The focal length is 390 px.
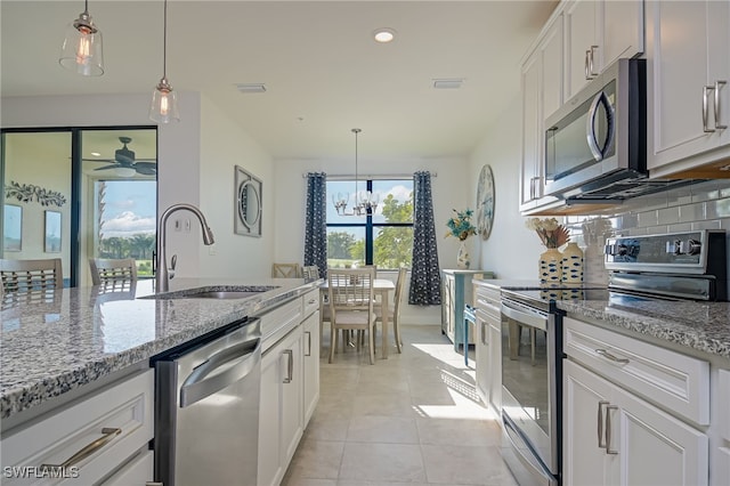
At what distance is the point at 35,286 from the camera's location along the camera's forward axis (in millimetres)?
2102

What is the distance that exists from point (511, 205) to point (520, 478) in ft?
8.70

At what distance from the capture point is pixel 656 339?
985 mm

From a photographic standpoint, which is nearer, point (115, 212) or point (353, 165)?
point (115, 212)

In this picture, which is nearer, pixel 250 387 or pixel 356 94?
pixel 250 387

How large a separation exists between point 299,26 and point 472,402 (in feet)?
9.59

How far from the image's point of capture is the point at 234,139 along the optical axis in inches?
180

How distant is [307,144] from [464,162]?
2.49 metres

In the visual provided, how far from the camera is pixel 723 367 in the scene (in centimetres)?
79

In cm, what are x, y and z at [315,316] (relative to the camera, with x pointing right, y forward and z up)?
(-33, 259, -49)

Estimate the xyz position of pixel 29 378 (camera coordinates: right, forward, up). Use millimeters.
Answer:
(-444, 512, -179)

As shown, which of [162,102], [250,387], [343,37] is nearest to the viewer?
[250,387]

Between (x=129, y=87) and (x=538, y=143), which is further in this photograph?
(x=129, y=87)

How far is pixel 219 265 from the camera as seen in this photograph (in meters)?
4.13

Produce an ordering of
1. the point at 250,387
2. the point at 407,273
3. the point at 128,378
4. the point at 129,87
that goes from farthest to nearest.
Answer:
the point at 407,273 > the point at 129,87 > the point at 250,387 > the point at 128,378

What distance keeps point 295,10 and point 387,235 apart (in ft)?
13.6

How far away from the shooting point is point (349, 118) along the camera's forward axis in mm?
4367

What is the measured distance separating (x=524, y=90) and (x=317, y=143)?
328 cm

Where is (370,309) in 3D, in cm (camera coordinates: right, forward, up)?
(5, 400, -69)

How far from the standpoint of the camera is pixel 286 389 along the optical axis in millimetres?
1791

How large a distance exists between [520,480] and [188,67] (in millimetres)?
3638

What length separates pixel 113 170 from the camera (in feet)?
13.7

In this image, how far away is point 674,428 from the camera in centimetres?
90
